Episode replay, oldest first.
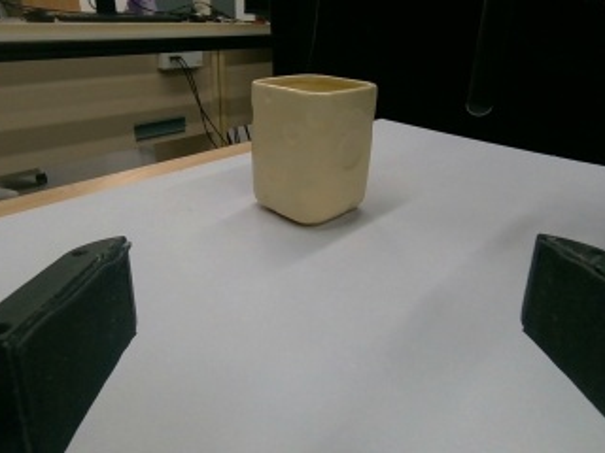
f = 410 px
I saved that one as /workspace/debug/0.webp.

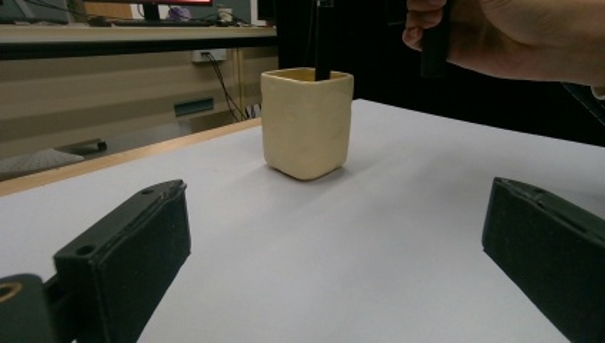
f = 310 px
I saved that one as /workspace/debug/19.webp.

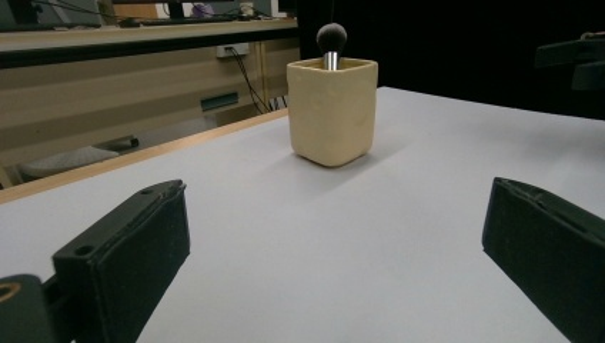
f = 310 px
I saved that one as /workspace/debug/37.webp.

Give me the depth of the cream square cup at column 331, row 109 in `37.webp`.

31.8 centimeters

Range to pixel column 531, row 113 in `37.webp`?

51.7 centimeters

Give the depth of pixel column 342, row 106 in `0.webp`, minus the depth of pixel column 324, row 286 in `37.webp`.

9.9 centimeters

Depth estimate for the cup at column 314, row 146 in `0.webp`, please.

30.6 centimeters

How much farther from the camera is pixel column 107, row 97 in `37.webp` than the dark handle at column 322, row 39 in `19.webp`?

92.9 centimeters

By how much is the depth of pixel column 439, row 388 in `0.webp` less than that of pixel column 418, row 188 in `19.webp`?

14.1 centimeters

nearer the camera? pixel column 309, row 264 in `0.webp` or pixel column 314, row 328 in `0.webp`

pixel column 314, row 328 in `0.webp`

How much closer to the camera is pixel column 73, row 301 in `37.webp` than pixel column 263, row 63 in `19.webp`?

166.7 centimeters

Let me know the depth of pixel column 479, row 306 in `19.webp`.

19.6 centimeters

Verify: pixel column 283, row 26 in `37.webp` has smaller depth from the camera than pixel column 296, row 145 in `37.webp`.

no

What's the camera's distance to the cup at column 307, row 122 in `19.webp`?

31.0 centimeters

